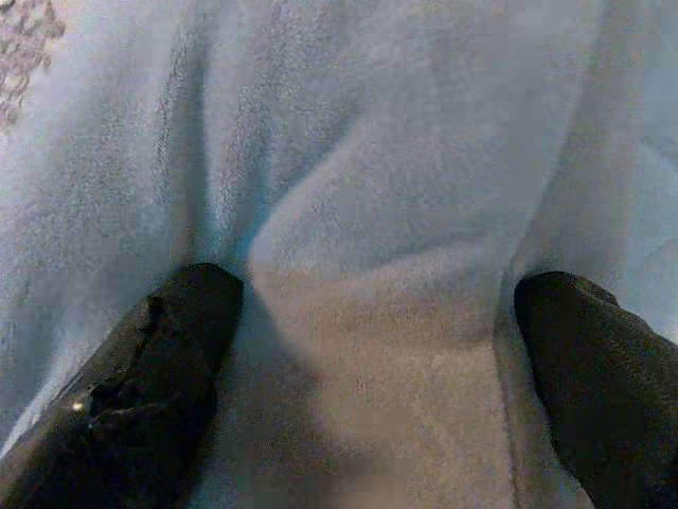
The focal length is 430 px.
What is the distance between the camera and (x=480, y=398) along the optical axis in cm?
8.3

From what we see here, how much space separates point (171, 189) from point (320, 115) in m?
0.033

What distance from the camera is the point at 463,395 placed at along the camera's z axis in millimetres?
83

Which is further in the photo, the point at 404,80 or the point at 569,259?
the point at 569,259

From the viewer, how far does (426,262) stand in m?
0.083

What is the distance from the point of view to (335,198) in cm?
8.3

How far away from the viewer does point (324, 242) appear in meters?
0.087

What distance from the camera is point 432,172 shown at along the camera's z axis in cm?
7.6

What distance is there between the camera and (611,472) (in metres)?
0.065

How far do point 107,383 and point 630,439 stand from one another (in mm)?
75

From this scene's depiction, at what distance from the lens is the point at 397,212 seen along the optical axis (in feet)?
0.263

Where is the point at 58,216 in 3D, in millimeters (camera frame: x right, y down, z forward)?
(-54, -6, 82)

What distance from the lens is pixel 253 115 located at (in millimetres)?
80

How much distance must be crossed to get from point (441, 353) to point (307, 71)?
5.9cm

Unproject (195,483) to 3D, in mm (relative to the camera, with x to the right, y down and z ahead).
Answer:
(-26, 42, 77)

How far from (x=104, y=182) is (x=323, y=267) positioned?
4.6 centimetres

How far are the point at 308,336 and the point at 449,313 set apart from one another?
0.029 m

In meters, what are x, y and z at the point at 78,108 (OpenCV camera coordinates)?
(-0.051, -0.028, 0.084)

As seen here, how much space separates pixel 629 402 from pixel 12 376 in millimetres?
104
